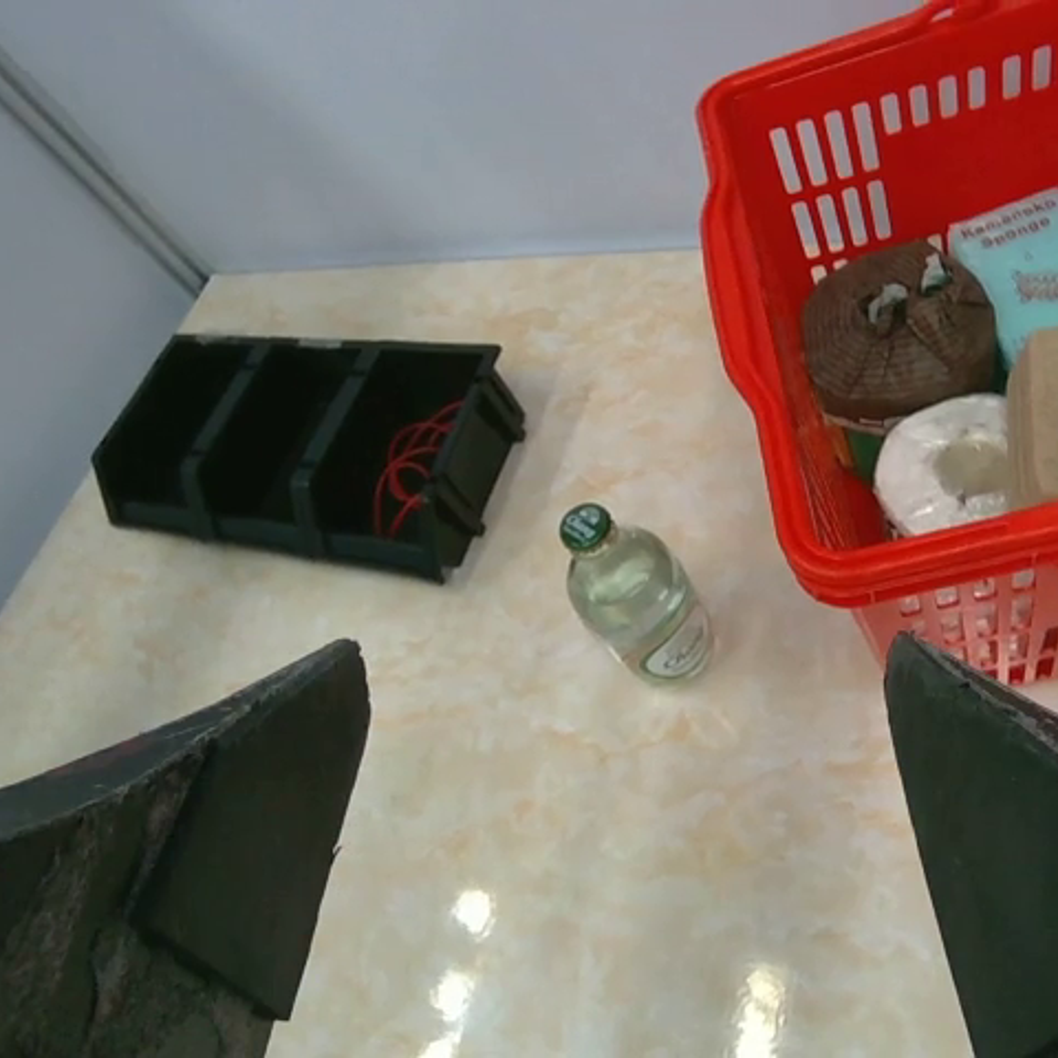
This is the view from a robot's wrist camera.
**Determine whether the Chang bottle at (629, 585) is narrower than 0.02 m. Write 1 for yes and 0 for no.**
0

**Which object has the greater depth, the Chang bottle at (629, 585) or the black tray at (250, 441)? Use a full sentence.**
Of the two, the Chang bottle at (629, 585) and the black tray at (250, 441), the farther is the black tray.

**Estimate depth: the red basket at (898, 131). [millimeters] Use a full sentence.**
Along the camera's viewing axis, the red basket at (898, 131) is 483 mm out.

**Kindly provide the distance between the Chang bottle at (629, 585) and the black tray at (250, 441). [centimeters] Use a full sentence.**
The straight-line distance between the Chang bottle at (629, 585) and the black tray at (250, 441) is 44.7 cm.

